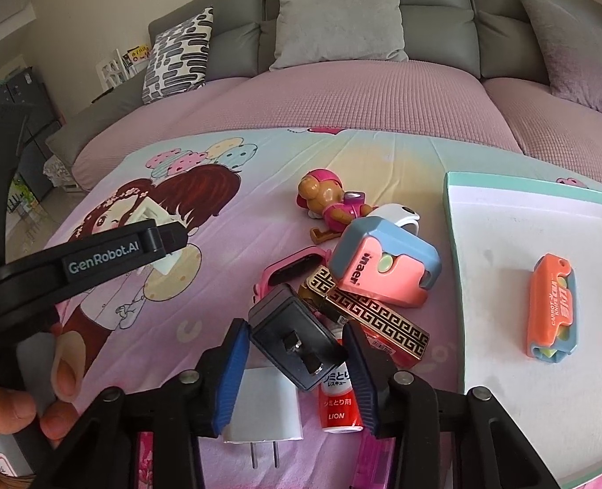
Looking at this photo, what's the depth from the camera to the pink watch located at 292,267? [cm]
~18.8 cm
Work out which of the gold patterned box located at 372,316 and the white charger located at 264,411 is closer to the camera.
The white charger
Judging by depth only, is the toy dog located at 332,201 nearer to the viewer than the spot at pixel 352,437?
No
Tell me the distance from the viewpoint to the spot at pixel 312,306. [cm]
~15.1 cm
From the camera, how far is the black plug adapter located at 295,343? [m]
~0.102 m
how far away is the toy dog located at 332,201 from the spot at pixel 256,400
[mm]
~152 mm
